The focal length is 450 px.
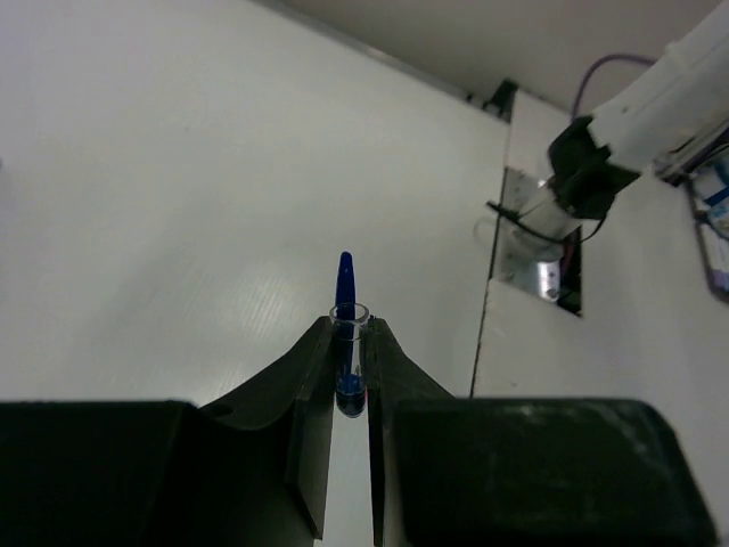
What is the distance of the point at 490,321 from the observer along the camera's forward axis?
0.502 m

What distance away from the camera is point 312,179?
20.85 inches

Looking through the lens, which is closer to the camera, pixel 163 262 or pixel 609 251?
pixel 163 262

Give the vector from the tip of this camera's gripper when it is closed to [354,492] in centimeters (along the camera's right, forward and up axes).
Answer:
(-0.5, 22.5, -16.6)

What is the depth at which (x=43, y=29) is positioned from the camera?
51.6 cm

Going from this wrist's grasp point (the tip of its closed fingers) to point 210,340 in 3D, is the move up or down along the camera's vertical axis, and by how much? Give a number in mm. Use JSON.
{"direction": "down", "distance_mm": 41}

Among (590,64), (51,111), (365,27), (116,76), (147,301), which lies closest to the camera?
(147,301)

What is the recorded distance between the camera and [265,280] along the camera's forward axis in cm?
44.6

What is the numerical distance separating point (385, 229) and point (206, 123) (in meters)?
0.244

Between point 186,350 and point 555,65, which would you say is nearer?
point 186,350

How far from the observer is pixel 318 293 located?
0.457 meters

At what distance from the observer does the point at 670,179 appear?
0.759 metres

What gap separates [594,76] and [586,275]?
1.175 feet

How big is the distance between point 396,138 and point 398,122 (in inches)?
1.36

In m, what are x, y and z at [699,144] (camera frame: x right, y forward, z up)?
(0.529, 0.706, 0.207)

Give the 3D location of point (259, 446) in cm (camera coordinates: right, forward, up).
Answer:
(-1.2, 4.9, -1.9)

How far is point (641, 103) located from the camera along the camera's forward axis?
1.338ft

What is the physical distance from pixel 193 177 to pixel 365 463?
340mm

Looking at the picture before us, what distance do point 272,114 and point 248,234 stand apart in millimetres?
187

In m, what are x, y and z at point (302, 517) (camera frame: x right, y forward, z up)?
(-0.012, 0.078, -0.043)

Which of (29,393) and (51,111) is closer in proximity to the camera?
(29,393)

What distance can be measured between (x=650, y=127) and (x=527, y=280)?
0.213 metres

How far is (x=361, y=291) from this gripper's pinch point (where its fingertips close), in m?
0.325

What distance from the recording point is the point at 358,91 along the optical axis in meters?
0.637

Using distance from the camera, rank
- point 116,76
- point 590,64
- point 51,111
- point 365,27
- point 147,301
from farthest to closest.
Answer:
point 365,27
point 590,64
point 116,76
point 51,111
point 147,301

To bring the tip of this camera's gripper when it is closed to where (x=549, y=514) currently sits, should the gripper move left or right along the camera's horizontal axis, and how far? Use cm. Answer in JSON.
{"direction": "right", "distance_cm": 1.9}

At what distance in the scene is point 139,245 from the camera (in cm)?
42.4
